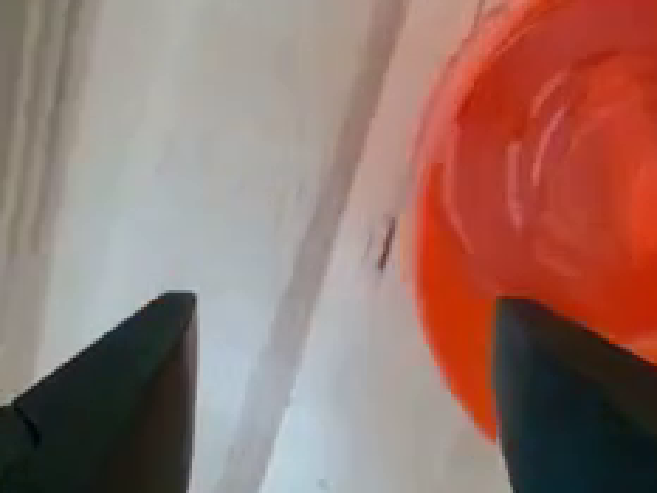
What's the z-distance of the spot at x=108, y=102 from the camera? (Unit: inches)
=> 7.4 inches.
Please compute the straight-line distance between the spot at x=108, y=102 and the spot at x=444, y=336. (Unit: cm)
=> 9.2 centimetres.
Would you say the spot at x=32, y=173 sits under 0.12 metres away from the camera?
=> Nope.
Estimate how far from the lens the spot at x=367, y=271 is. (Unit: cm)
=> 21.1 centimetres.
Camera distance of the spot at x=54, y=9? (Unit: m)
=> 0.181 metres.
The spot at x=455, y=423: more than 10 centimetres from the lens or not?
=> Yep.
